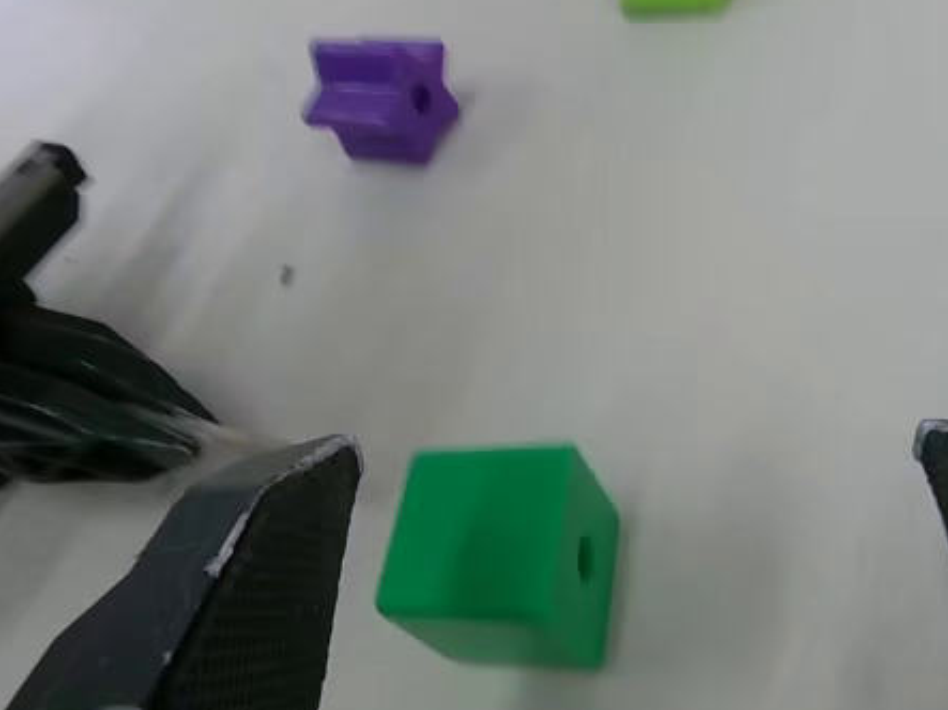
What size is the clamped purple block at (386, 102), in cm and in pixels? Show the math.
Actual size ≈ 4.1 cm
Edges: (309, 102), (456, 102)
Apparent size = 456 − 309 = 147 px
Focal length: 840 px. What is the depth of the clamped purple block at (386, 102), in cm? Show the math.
Distance from the camera = focal length × actual size ÷ apparent size = 840 × 4.1 ÷ 147 = 23.4 cm
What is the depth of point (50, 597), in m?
0.19
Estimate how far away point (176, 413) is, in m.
0.18
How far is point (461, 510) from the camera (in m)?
0.13
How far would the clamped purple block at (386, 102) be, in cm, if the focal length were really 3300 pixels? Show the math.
Distance from the camera = focal length × actual size ÷ apparent size = 3300 × 4.1 ÷ 147 = 92.0 cm
